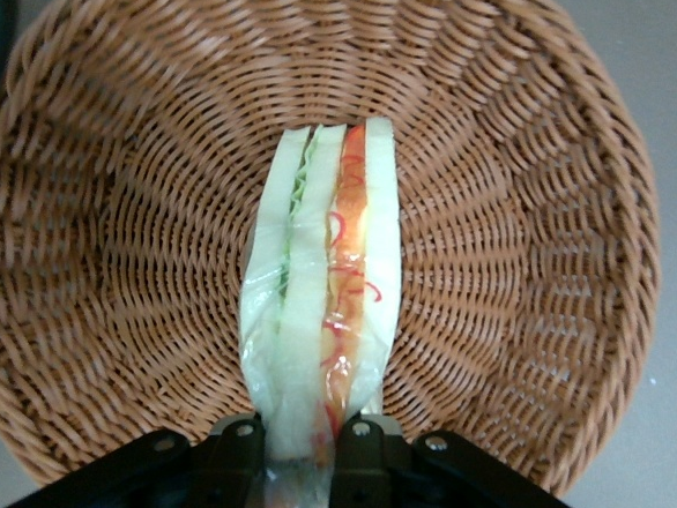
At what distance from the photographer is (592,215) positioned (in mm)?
193

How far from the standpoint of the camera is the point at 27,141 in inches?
7.31

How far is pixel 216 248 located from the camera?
223 millimetres

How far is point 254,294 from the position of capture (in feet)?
0.463

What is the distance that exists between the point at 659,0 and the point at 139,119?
0.881ft

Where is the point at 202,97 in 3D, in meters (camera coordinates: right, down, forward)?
(-0.065, -0.075, 0.214)

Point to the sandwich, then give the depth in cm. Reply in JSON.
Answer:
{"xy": [325, 281], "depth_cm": 14.0}

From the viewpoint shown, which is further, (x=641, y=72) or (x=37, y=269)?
(x=641, y=72)

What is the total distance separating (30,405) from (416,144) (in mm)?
208

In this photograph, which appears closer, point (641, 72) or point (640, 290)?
point (640, 290)

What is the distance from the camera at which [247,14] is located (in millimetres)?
197

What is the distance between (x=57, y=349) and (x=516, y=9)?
0.245 metres

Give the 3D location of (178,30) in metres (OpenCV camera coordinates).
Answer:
(-0.069, -0.097, 0.194)

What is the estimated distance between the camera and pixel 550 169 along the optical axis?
20.1 centimetres

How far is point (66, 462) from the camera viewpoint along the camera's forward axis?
0.651 feet

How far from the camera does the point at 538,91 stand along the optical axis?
0.186 meters

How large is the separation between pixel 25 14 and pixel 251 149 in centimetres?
13.0

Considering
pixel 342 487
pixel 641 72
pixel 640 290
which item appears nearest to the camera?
pixel 342 487
